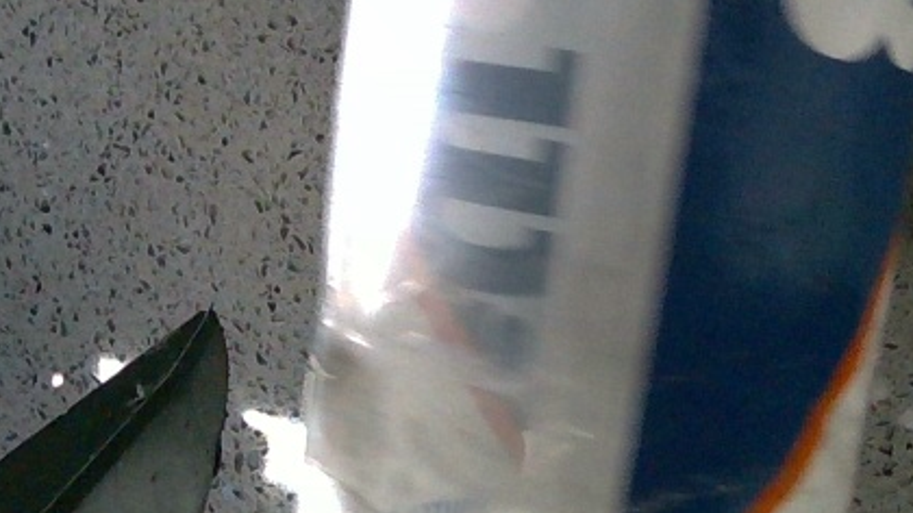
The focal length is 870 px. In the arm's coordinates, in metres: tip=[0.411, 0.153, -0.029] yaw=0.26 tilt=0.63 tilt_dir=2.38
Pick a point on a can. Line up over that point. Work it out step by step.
Can: pixel (653, 116)
Spot straight below the gripper: (568, 341)
Gap right in the picture ≈ 0.013 m
Gap up in the picture ≈ 0.026 m
Picture right, in the arm's axes = (cos(yaw), sin(yaw)) = (cos(0.26), sin(0.26)) = (0.966, 0.257)
Picture up, in the arm's axes = (-sin(yaw), cos(yaw)) = (-0.257, 0.966)
Move = gap right × picture right + gap up × picture up = 0.013 × (0.966, 0.257) + 0.026 × (-0.257, 0.966) = (0.006, 0.028) m
Target = tip + move = (0.411, 0.153) + (0.006, 0.028) = (0.417, 0.181) m
Distance to move = √(0.006² + 0.028²) = 0.029 m
Lined up already (within 0.02 m)? 0.029 ≥ 0.02, so no
